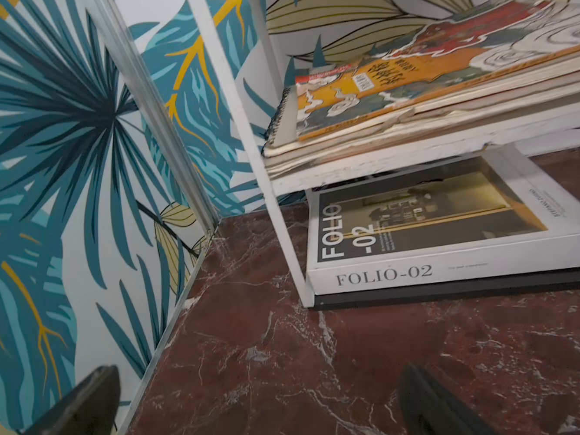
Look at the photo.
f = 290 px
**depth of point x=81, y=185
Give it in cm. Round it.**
36 cm.

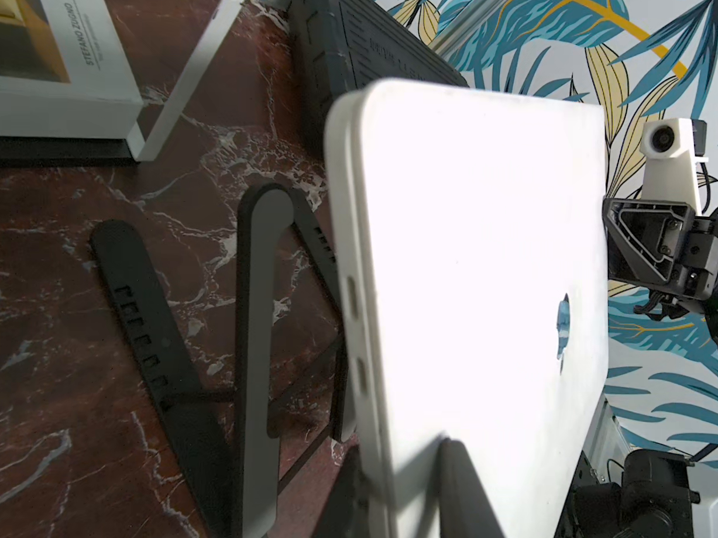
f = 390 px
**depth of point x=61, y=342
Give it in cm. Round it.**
26 cm.

